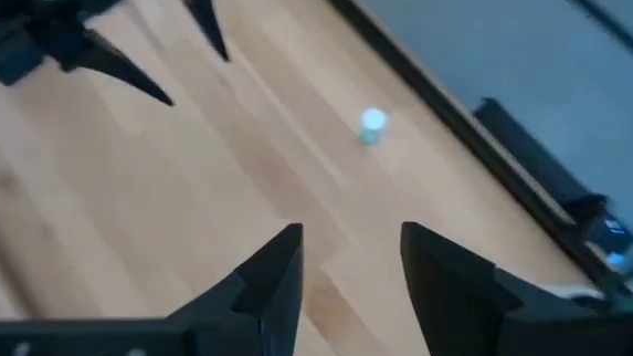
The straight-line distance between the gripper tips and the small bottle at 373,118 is 0.317 meters.
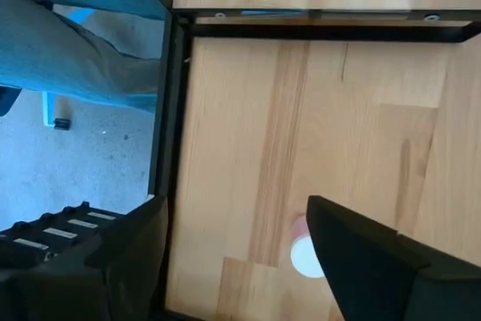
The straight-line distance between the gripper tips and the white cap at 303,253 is 0.092 meters.
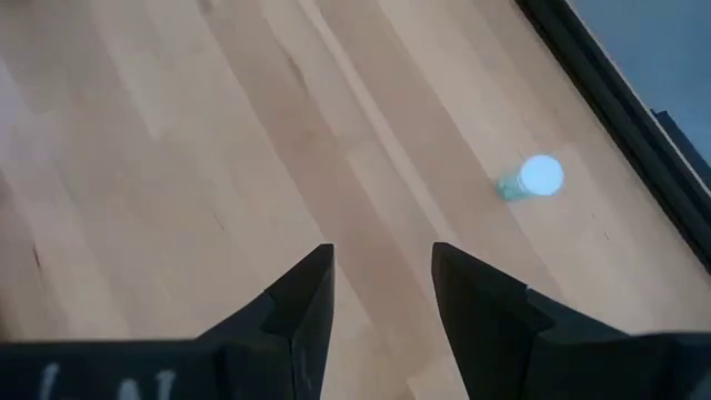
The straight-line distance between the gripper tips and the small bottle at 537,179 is 0.162 meters.
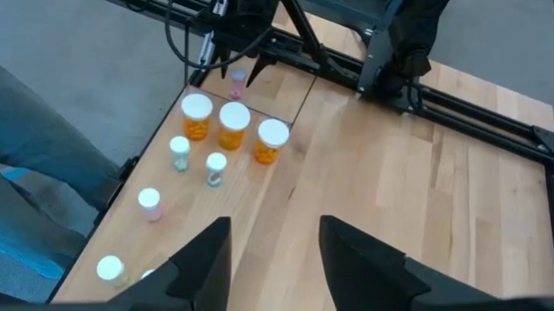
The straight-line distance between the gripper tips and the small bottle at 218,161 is 0.340 meters.
